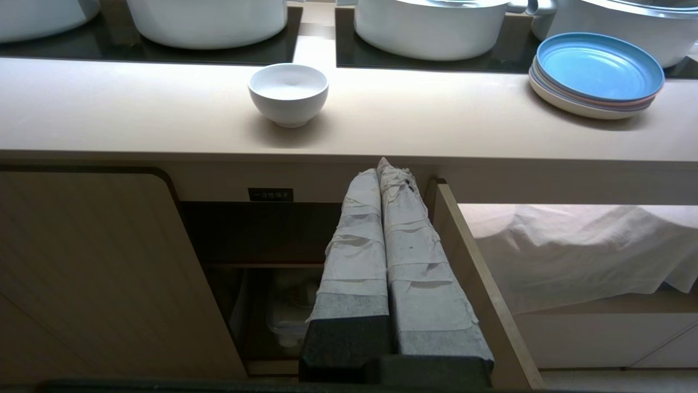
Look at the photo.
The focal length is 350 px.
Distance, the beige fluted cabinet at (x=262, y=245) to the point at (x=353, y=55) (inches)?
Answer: 20.1
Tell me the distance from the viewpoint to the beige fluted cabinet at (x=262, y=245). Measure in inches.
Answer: 36.0
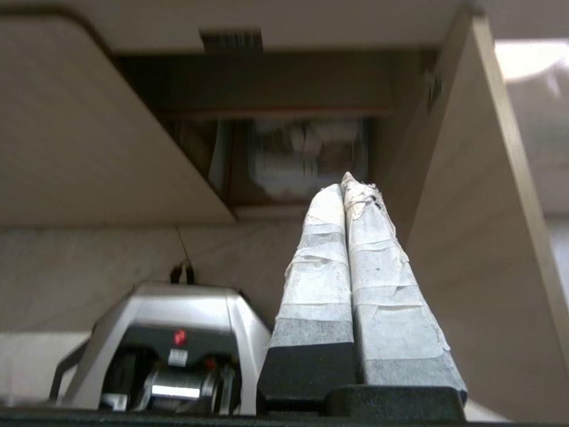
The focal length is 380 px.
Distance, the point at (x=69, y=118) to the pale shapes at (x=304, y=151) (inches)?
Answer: 22.7
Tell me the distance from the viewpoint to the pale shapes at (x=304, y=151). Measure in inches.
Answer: 40.3
